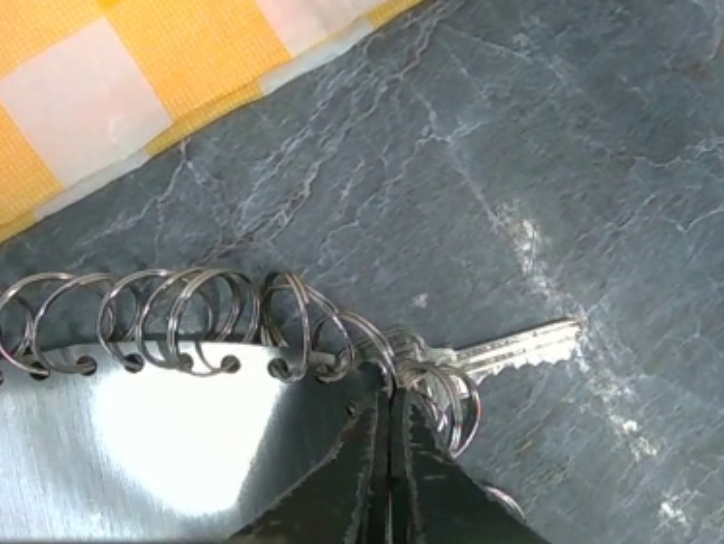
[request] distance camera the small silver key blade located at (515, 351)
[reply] 162 millimetres
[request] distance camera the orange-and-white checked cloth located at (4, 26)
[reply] 147 millimetres
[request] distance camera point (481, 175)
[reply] 160 millimetres
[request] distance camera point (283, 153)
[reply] 158 millimetres
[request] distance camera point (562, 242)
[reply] 161 millimetres
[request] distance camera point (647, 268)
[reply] 162 millimetres
